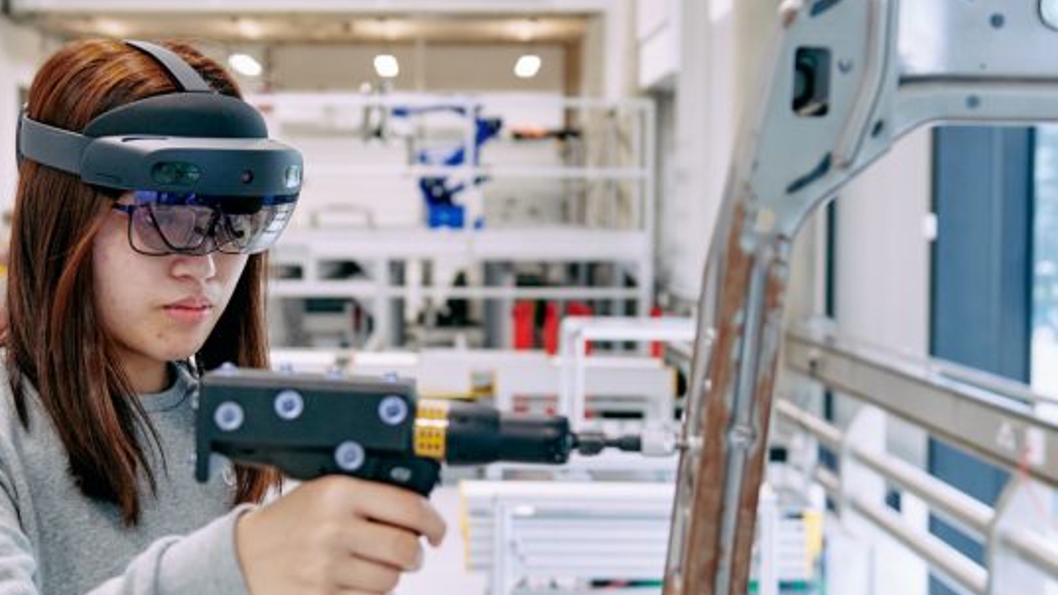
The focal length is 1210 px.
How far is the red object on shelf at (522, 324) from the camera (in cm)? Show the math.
Endpoints: (523, 299), (523, 350)
True size ~ 33.4 cm
Apparent size = 350 - 299 = 51 px
Distance = focal length * true size / apparent size = 1210 * 33.4 / 51 = 792.4 cm
